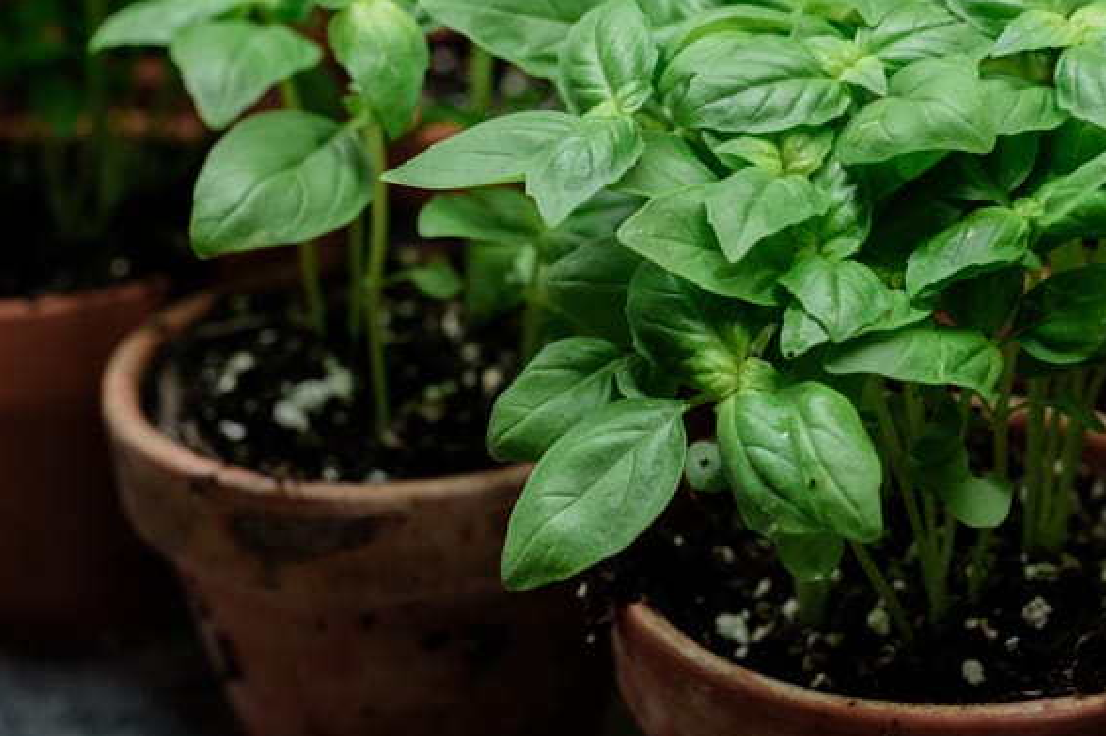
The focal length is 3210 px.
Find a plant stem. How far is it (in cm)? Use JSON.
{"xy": [376, 277], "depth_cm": 61.0}
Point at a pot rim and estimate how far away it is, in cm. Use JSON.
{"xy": [1006, 711], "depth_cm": 51.1}
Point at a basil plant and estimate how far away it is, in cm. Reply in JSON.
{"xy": [853, 230], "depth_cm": 50.0}
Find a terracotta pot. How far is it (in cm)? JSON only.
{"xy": [0, 446], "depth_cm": 70.1}
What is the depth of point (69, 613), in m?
0.726
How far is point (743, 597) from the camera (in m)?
0.557
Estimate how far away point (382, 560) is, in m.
0.590
